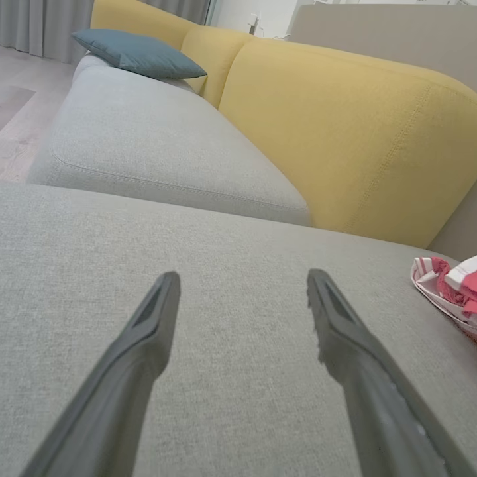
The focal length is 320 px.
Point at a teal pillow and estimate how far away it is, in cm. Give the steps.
Position in the image: (136, 53)
Edges: (72, 35), (206, 73)
Span in the image = √((206 − 72)² + (73 − 35)²) = 139 px
Actual span ≈ 66.2 cm
Depth = focal length × actual span / span in the image = 320 × 66.2 / 139 = 152.4 cm
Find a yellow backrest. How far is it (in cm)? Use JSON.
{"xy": [369, 126], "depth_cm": 67.3}
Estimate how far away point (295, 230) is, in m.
0.469
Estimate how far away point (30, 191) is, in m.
0.347
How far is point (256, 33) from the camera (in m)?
2.037
